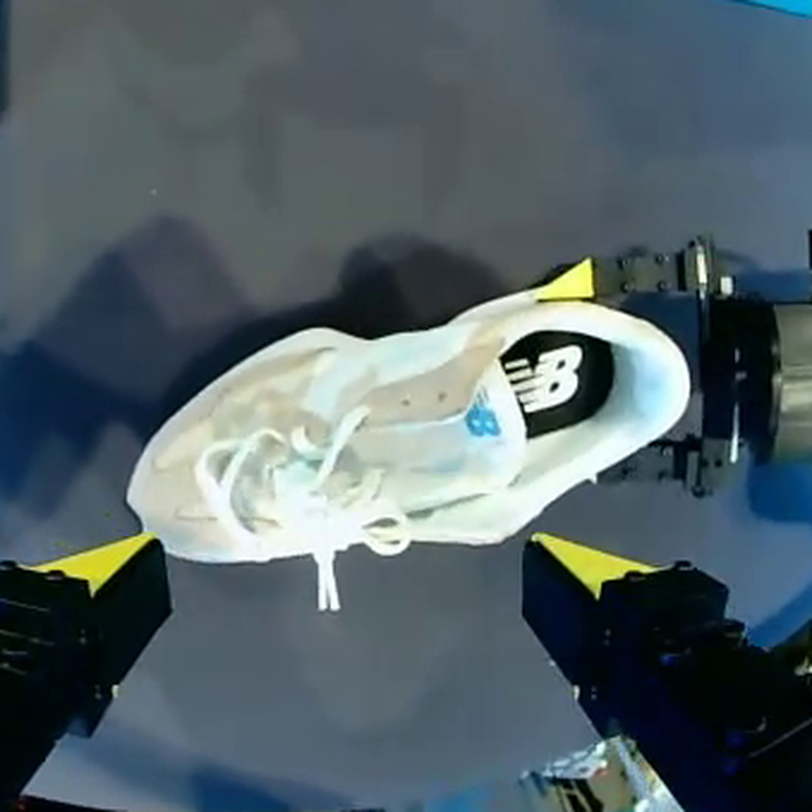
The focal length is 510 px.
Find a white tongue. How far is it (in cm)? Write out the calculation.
Location: (465, 453)
Opposite edges: (382, 478), (522, 414)
Size in the image = √((522 − 382)² + (478 − 414)²) = 154 px
Actual size ≈ 6.6 cm
Distance = focal length × actual size / size in the image = 510 × 6.6 / 154 = 21.9 cm
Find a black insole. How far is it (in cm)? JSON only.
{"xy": [556, 370], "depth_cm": 25.7}
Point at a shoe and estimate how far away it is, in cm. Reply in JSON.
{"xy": [338, 441], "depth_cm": 20.0}
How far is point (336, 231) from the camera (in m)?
0.287
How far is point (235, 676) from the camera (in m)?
0.314
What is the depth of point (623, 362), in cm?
23.5
